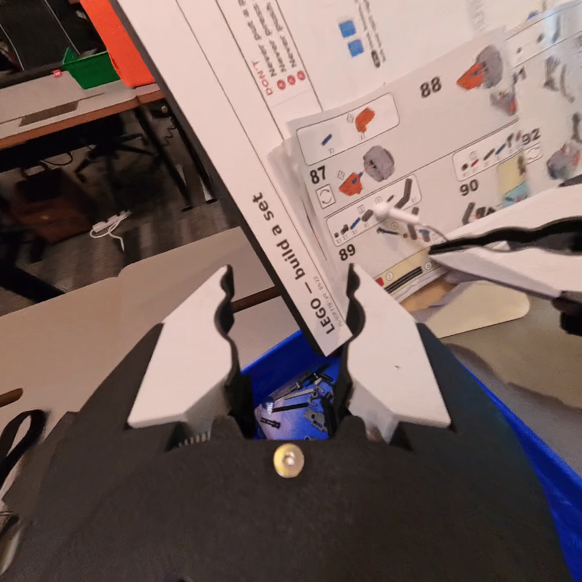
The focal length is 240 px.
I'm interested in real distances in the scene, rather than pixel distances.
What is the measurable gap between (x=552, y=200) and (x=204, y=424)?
19.2cm

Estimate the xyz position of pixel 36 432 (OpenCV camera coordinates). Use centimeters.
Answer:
(-34.1, 19.0, 32.7)

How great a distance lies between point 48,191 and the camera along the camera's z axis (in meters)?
1.586

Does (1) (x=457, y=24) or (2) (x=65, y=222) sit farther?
(2) (x=65, y=222)

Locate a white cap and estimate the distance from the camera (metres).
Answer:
[393, 215], 0.156 metres

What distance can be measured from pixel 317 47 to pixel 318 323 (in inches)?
6.19

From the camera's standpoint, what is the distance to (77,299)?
0.441 m

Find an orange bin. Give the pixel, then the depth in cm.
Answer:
(119, 47), 99.5 cm

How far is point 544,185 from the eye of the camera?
19.1 centimetres

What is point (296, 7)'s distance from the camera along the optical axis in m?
0.128

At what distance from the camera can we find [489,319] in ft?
1.074

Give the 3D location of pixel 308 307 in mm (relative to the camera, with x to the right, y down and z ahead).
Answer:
(11, 11, 156)

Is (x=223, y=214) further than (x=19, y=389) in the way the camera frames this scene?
Yes

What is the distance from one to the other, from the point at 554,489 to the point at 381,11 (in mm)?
353

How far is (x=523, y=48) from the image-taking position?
16.8 cm

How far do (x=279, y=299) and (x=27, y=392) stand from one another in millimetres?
401

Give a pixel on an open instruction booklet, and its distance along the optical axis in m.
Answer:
(409, 142), 0.154 m

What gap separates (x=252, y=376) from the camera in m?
0.245

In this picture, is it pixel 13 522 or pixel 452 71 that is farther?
pixel 13 522

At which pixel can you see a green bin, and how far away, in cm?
(91, 67), 114.6 cm

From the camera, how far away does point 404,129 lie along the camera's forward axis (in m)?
0.152

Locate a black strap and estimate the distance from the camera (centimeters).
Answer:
(18,441), 32.6 centimeters

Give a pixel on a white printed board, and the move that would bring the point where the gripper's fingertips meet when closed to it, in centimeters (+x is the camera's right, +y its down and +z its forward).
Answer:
(220,94), offset (-3.6, -8.3, -2.9)
